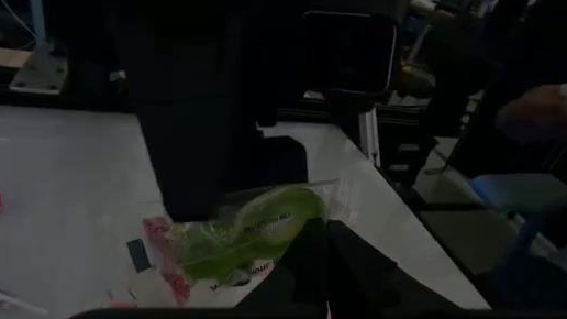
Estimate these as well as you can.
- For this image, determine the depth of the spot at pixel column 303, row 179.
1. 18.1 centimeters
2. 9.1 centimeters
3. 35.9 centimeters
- 1
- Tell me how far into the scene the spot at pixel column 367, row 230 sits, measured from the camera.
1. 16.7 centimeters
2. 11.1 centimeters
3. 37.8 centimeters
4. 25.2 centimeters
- 3
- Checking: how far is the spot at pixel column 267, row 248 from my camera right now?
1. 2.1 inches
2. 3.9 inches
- 2
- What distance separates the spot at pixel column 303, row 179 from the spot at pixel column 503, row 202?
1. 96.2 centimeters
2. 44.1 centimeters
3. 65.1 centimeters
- 3
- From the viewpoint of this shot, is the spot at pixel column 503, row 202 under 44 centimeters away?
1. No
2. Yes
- 1
